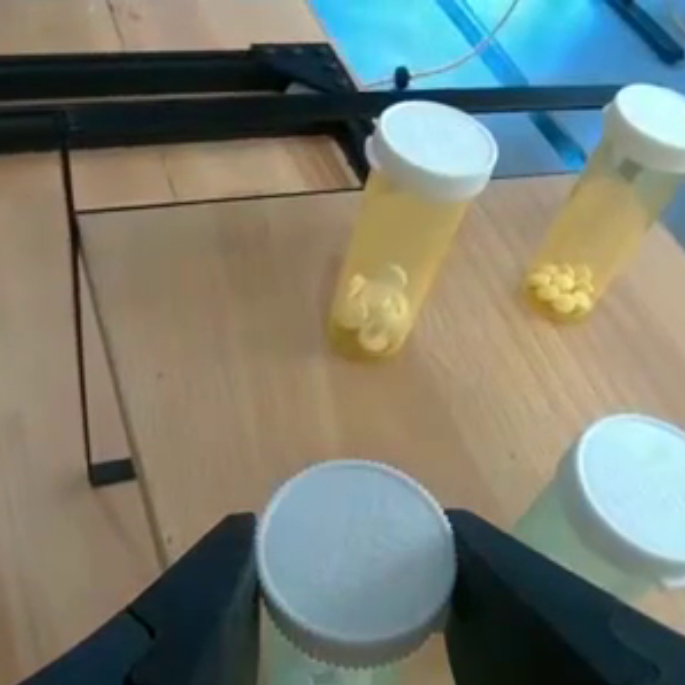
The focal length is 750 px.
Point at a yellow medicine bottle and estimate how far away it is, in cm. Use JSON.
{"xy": [433, 148], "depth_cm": 15.4}
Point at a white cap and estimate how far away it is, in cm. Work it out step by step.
Position in the image: (355, 541)
Opposite edges: (355, 460), (355, 665)
Apparent span = 665 - 460 = 205 px
True span ≈ 2.7 cm
Depth = focal length × true span / apparent span = 750 × 2.7 / 205 = 9.9 cm
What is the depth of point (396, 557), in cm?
9.5
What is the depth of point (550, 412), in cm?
19.8
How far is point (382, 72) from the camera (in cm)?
218.2
